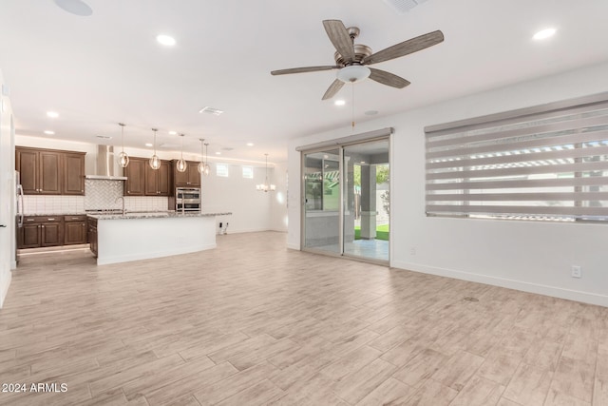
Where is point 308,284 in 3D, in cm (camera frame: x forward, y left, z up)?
(433, -6, -121)

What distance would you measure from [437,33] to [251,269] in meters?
4.48

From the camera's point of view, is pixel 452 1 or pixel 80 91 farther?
pixel 80 91

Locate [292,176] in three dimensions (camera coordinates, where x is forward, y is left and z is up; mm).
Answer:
(7609, 310, 695)

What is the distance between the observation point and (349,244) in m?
6.54

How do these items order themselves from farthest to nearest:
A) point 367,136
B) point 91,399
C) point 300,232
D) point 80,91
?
point 300,232
point 367,136
point 80,91
point 91,399

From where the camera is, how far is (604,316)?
313cm

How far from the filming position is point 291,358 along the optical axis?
2289 millimetres

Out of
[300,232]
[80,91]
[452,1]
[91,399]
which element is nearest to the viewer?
[91,399]

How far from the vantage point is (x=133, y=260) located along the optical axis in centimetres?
603

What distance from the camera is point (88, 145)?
8039mm

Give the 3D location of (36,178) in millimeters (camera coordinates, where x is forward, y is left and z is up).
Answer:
(7020, 6443, 595)

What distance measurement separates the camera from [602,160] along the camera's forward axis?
3.47 meters

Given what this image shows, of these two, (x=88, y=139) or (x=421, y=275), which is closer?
(x=421, y=275)

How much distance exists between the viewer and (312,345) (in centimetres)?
249

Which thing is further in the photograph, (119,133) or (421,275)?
(119,133)

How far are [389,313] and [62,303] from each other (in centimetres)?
387

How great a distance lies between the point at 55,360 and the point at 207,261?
3719 millimetres

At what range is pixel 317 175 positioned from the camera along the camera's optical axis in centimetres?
720

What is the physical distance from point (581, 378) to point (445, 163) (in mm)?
3344

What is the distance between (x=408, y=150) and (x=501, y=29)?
8.46 feet

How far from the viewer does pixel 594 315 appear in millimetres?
3158

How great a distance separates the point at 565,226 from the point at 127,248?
736 cm
